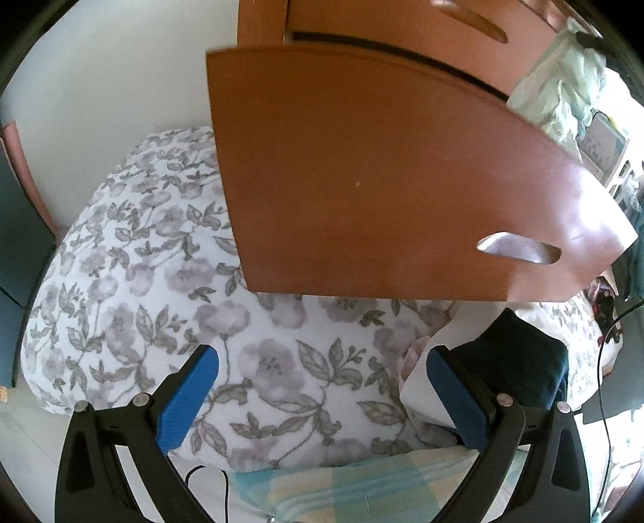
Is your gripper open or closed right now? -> My gripper is open, with a wide gap between its two blue-padded fingers.
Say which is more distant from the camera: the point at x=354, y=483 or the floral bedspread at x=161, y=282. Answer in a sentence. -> Of the point at x=354, y=483 and the floral bedspread at x=161, y=282, the one with the larger depth is the floral bedspread.
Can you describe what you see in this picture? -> A bed with a white and grey floral cover sits beside reddish-brown wooden panels with cut-out handles, with a dark cloth and a checked pastel fabric near my open gripper.
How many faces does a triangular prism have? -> A triangular prism has five faces.
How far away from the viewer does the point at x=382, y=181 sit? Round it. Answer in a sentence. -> The photo places the point at x=382, y=181 at a depth of 0.09 m.
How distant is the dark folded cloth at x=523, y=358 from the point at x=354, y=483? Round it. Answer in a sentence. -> The direct distance between the point at x=354, y=483 and the dark folded cloth at x=523, y=358 works out to 0.18 m.
